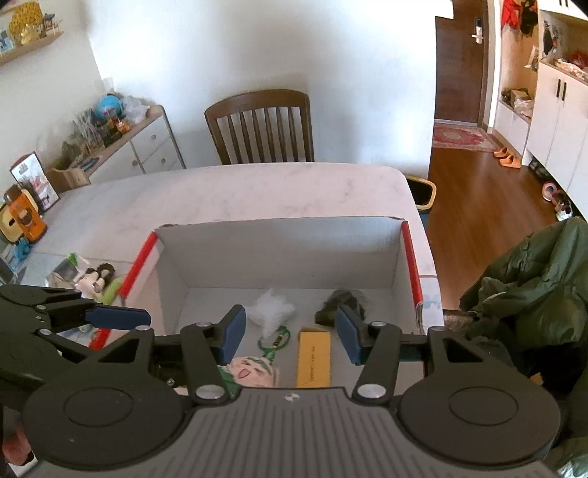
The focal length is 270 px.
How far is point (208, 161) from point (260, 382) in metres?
1.36

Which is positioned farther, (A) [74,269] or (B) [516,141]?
(B) [516,141]

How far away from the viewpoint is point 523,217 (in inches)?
52.40

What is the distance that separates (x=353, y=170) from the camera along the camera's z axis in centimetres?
51.4

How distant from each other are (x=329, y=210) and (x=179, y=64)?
112.5 centimetres

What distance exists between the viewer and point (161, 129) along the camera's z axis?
1.18 meters

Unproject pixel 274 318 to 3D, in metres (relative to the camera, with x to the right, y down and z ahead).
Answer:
(-0.018, 0.080, 0.295)

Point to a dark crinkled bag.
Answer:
[339,300]

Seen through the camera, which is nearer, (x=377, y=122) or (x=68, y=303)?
(x=68, y=303)

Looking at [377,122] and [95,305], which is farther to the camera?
[377,122]

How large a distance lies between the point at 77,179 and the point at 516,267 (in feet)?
4.48

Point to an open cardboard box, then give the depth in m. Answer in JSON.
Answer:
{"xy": [279, 246], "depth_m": 0.294}

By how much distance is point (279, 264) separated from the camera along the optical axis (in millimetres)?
313

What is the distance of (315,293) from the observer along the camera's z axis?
330 millimetres

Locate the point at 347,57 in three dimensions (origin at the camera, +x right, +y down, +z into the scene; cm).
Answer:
(22.8, -76.3, 91.4)

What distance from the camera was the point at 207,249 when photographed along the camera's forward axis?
1.015 ft

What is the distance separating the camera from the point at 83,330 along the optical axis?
328mm

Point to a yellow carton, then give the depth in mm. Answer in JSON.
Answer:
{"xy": [314, 359], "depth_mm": 242}

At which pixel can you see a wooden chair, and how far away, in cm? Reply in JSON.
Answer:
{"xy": [261, 129], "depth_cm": 112.8}

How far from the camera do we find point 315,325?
30.1cm

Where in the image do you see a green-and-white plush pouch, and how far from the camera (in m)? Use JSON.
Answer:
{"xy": [254, 371], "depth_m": 0.236}

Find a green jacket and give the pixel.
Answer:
[533, 287]

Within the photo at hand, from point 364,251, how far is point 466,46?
2.86 metres
